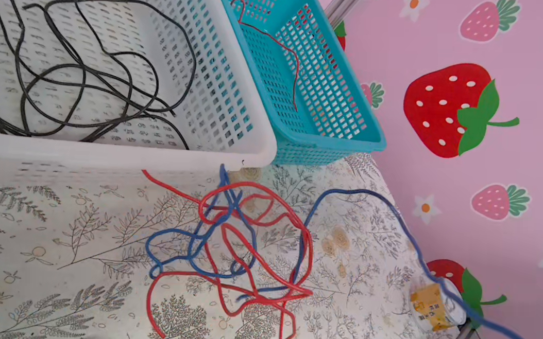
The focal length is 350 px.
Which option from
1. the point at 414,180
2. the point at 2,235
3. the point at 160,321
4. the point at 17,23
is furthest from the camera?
the point at 414,180

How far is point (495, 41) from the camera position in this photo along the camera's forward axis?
0.656m

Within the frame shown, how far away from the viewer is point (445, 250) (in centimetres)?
70.9

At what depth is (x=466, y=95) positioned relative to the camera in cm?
68.8

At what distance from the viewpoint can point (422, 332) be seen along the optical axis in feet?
1.801

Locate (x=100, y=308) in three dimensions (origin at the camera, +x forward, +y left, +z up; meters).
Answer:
(0.281, 0.141, -0.109)

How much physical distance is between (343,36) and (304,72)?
0.288 metres

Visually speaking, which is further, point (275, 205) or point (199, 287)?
point (275, 205)

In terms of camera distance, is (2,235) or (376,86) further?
(376,86)

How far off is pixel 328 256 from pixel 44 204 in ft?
1.147

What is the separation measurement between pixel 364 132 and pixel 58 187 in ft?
1.435

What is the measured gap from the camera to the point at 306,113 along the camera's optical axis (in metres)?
0.649

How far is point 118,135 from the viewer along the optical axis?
375 millimetres

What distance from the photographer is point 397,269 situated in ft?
1.953

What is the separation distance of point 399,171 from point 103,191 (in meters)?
0.636

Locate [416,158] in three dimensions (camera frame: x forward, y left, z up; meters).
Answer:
(0.757, -0.321, 0.017)

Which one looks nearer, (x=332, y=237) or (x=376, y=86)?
(x=332, y=237)

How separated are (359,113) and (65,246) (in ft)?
1.514

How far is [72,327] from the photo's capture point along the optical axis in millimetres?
263

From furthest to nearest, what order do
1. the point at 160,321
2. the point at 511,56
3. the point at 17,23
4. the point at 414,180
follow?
1. the point at 414,180
2. the point at 511,56
3. the point at 17,23
4. the point at 160,321

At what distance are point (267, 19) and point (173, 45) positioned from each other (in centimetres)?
28.8

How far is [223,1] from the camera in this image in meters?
0.445

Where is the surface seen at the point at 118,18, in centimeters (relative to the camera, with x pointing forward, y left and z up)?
(47.0, 18.5, 16.7)
